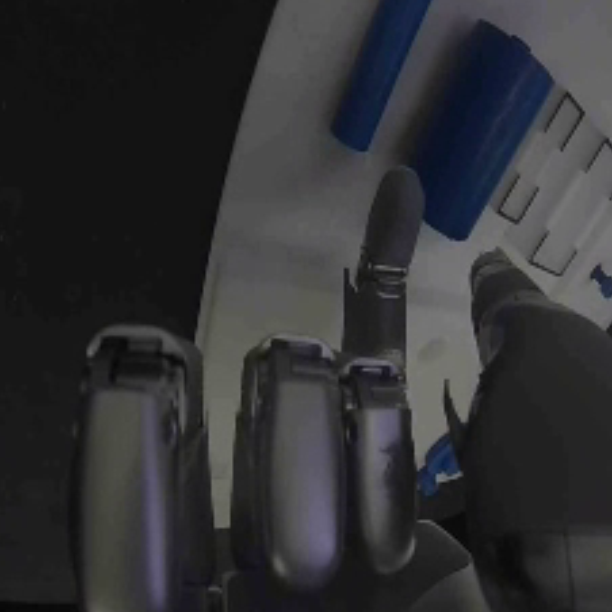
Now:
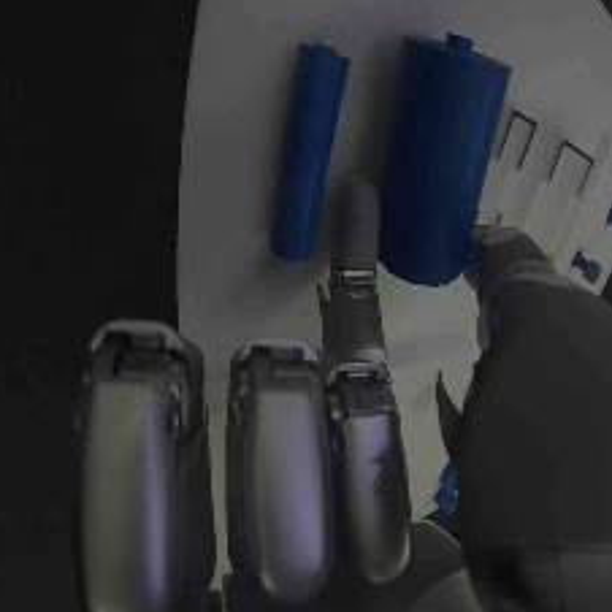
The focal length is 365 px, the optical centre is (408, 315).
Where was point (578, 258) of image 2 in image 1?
[597, 271]
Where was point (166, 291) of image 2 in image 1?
[225, 140]
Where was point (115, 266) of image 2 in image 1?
[184, 99]
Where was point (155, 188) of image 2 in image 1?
[242, 39]
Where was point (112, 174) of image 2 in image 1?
[207, 12]
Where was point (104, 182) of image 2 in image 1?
[197, 16]
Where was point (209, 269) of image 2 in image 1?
[271, 132]
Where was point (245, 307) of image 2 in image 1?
[293, 183]
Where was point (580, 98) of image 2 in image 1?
out of view
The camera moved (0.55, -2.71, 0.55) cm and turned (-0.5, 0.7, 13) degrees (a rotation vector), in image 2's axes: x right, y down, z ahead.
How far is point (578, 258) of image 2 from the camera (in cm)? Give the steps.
Match in image 1: (597, 271)
Lens distortion: too large to triangulate
Depth by eye ~ 25.1 cm
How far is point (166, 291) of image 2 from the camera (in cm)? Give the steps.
Match in image 1: (225, 140)
Lens distortion: too large to triangulate
Depth by eye ~ 10.5 cm
